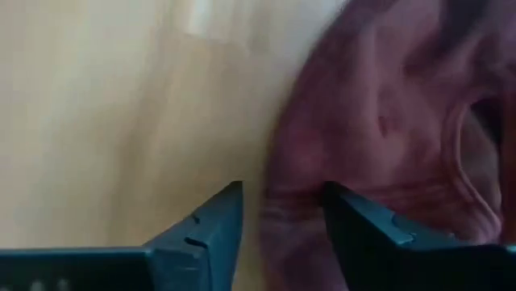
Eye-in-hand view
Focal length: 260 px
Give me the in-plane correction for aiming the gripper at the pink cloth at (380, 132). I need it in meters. right by 0.041 m, up by 0.022 m
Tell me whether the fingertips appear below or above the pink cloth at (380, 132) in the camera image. below
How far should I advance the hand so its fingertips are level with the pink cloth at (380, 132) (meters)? 0.012 m
